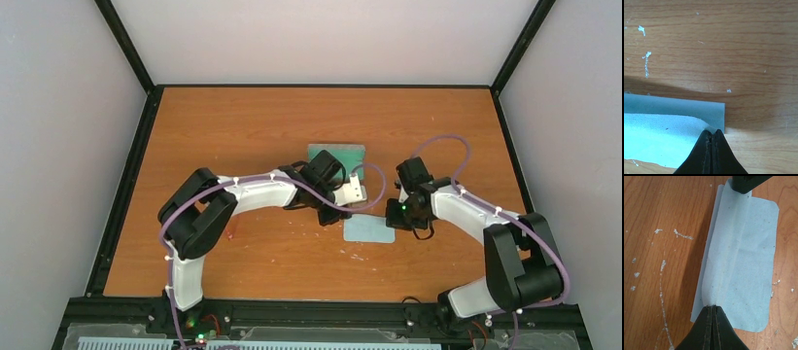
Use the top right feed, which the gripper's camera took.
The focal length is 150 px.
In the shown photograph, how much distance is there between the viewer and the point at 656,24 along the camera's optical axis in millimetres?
97

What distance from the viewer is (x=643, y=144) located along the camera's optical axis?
127 millimetres

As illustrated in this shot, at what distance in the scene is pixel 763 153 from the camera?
10.7 centimetres

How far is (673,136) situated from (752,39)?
85mm

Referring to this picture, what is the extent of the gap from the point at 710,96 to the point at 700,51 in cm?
3.2

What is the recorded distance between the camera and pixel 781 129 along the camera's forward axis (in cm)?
9.9

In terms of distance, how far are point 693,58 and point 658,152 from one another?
90 millimetres

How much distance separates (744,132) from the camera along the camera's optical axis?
106mm

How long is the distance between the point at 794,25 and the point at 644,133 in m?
0.126

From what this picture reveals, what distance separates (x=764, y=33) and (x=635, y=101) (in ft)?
0.352

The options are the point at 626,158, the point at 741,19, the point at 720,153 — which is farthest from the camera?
the point at 626,158

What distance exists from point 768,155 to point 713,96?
0.060 metres

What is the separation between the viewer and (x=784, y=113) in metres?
0.095

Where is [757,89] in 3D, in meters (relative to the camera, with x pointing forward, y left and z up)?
(0.095, -0.030, -0.002)

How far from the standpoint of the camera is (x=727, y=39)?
0.090 metres

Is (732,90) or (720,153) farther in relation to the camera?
(732,90)

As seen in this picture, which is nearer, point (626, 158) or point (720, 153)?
point (720, 153)

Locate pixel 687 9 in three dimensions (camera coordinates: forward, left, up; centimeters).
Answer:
(9.0, 1.5, 4.9)

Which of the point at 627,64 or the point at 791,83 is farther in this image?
the point at 627,64

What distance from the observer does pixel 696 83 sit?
103 mm

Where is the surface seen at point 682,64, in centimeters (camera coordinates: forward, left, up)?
(10.2, 2.0, 1.6)

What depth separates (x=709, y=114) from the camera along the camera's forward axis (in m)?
0.104

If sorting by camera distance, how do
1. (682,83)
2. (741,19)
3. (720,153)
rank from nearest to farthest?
(720,153)
(741,19)
(682,83)
